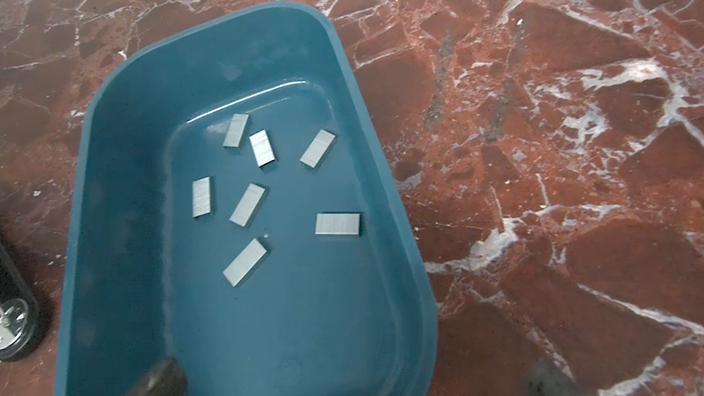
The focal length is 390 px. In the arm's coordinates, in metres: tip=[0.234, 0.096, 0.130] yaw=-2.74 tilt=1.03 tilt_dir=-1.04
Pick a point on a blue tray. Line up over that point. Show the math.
Blue tray: at (303, 351)
Going straight down, the gripper lands at: (392, 391)
Offset right in the picture: about -0.049 m
Offset up in the picture: about 0.018 m
Picture right, in the arm's axes = (cos(yaw), sin(yaw)) = (cos(-2.74), sin(-2.74)) = (-0.920, -0.391)
Picture up, in the arm's axes = (-sin(yaw), cos(yaw)) = (0.391, -0.920)
Move = offset right * picture right + offset up * picture up = -0.049 * (-0.920, -0.391) + 0.018 * (0.391, -0.920) = (0.052, 0.003) m
Target = tip + move = (0.234, 0.096) + (0.052, 0.003) = (0.286, 0.099) m
Length of the move = sqrt(0.052^2 + 0.003^2) = 0.052 m
Lined up before moving (within 0.02 m)? 0.052 >= 0.02, so no
